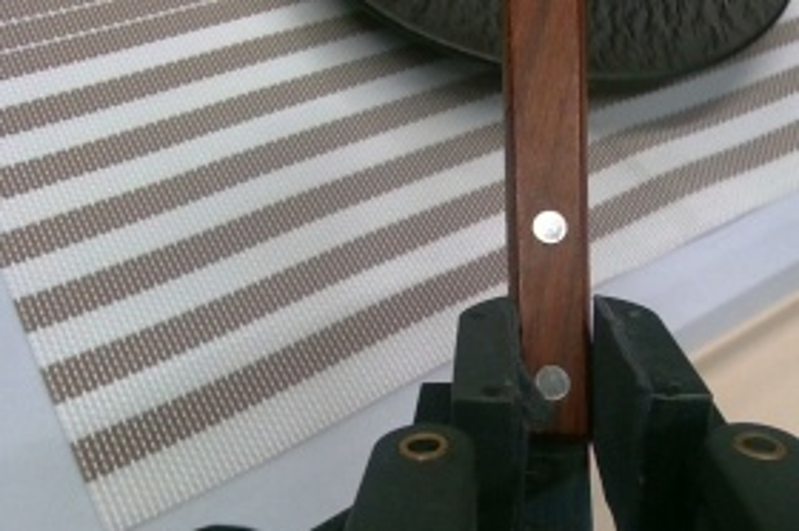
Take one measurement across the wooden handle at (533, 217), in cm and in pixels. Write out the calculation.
True size ≈ 1.4 cm
Edges: (505, 218), (585, 217)
Size in the image = sqrt((585 - 505)^2 + (218 - 217)^2) = 80 px
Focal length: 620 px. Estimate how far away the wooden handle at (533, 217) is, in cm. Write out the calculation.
Depth = focal length * true size / size in the image = 620 * 1.4 / 80 = 10.8 cm
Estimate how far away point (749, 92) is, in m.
0.240
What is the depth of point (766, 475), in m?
0.068
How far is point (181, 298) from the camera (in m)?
0.171
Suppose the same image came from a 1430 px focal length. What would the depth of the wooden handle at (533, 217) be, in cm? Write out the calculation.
Depth = focal length * true size / size in the image = 1430 * 1.4 / 80 = 25.0 cm
